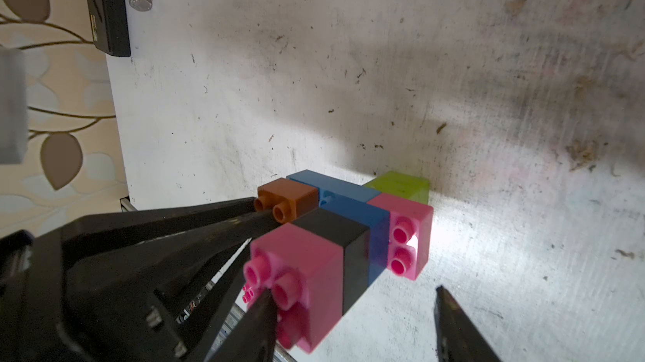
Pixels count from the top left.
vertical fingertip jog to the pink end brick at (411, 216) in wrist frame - Up by 0.004 m
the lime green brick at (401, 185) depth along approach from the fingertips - 0.083 m
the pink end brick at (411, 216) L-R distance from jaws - Right by 0.027 m
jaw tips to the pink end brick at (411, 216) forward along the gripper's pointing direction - 0.044 m
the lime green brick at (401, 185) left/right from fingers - Right by 0.028 m
